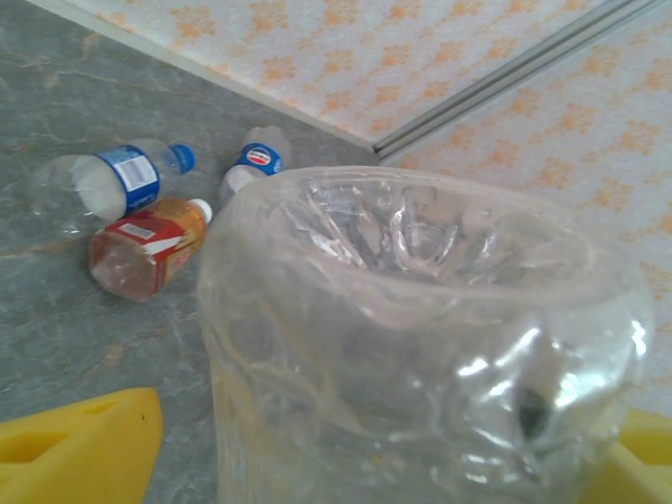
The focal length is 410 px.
The point at (33, 158) or the point at (56, 435): which one is nearer the camera?
=> point at (56, 435)
is the point at (624, 218) behind the point at (63, 27) depth-wise
=> yep
Distance between the point at (624, 218) and the point at (33, 158) please
Answer in centimeters. Digits only.
=> 76.2
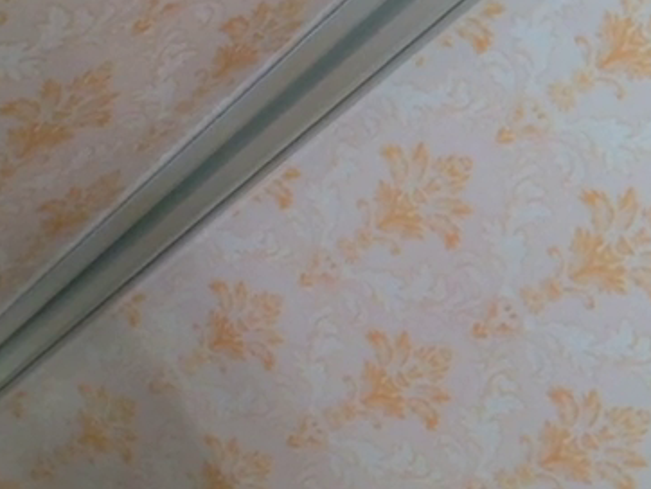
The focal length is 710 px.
is the point at (204, 444) behind the point at (160, 49) depth-wise
=> yep
Distance between the point at (423, 234) and the point at (160, 49) please
Answer in centimeters. Digits only.
=> 16.0
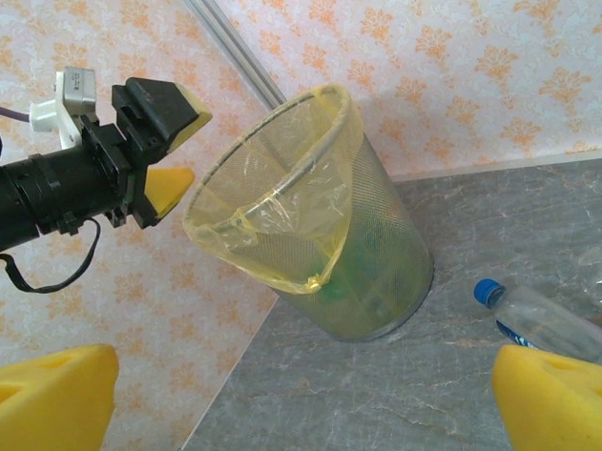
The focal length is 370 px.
is the point at (539, 162) behind the point at (336, 202) depth-wise
=> yep
Distance between the point at (338, 426) and the point at (365, 299) please
Answer in centimeters. Digits only.
=> 16.3
